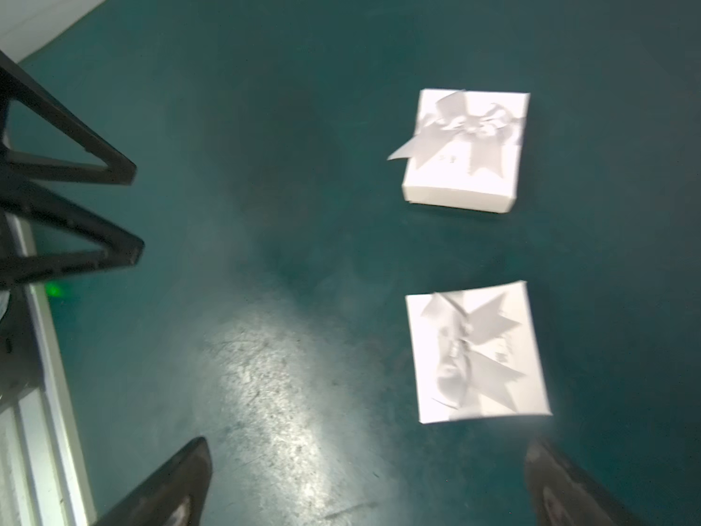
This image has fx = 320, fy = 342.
Compared with the fingertips, the box at 477,364 sits off to the side by 0.073 metres to the right.
The box at 477,364 lies ahead of the gripper tips, along the gripper axis, by 0.096 metres.
